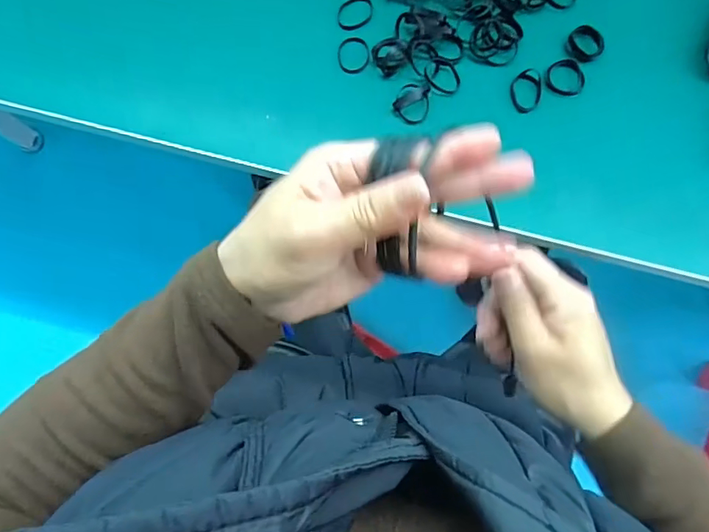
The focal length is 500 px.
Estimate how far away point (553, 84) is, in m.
0.371
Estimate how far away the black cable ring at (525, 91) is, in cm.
37.1
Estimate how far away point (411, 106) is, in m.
0.360
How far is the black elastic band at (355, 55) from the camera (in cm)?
37.3
